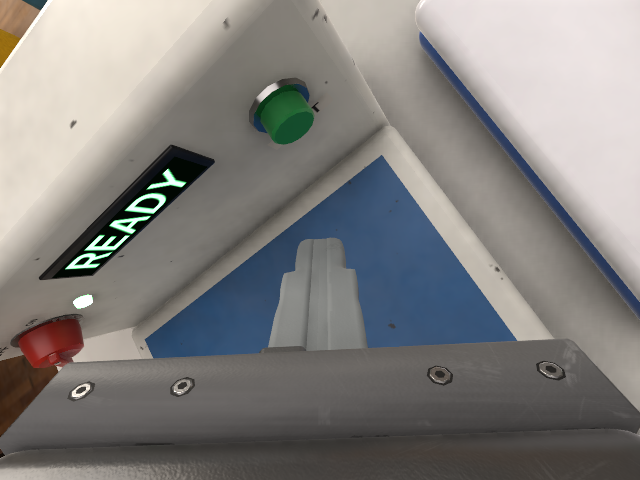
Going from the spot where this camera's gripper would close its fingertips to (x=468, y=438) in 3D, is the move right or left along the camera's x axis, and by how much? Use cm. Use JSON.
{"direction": "right", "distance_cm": 2.3}

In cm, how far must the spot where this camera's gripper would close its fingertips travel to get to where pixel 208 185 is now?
9.5

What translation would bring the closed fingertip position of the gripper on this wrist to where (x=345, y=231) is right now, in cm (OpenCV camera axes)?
(2.0, -1.5, 12.1)

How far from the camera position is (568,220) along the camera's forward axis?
0.255m

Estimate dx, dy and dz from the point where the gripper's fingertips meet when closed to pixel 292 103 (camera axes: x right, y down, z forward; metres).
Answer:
(-0.014, -0.075, 0.007)

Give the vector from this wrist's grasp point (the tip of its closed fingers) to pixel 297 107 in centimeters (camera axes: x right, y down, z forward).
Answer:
(-1.2, -7.3, 0.7)

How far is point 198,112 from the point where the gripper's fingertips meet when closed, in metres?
0.086

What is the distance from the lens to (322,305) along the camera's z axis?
0.370ft

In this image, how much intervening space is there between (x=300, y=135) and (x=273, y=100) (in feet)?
0.082

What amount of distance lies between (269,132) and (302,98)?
24 mm

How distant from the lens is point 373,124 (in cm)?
26.7

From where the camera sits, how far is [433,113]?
31.2 centimetres

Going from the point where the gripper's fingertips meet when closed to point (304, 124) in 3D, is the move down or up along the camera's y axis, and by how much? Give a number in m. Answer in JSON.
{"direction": "up", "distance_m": 0.068}

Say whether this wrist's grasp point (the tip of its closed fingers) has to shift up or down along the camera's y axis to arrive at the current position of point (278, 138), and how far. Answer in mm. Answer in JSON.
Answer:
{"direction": "up", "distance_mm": 61}

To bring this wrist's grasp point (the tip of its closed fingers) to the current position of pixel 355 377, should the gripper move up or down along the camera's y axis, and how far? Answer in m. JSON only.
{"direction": "down", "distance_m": 0.019}

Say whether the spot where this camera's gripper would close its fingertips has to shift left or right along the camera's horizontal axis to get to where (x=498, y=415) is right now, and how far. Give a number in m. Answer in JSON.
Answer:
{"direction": "right", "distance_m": 0.029}

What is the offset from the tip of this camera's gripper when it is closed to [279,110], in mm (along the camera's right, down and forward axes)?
(-21, -71, 6)

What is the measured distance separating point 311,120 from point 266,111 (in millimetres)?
24

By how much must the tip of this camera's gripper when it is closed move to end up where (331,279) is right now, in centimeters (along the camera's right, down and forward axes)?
(0.3, 0.6, -3.9)

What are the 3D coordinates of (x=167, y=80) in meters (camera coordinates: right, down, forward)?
(-0.060, -0.063, 0.138)
